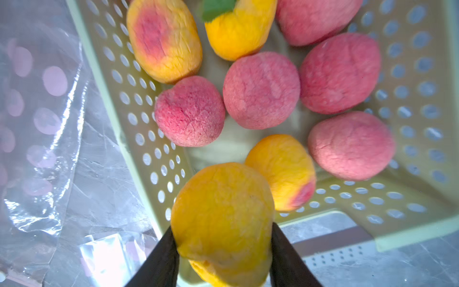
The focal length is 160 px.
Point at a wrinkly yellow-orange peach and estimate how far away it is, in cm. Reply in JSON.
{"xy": [161, 25], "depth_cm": 11.8}
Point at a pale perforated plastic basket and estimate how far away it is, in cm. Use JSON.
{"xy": [404, 205], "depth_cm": 12.2}
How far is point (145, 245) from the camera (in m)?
0.214
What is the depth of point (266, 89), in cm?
12.2
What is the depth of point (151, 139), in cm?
13.6
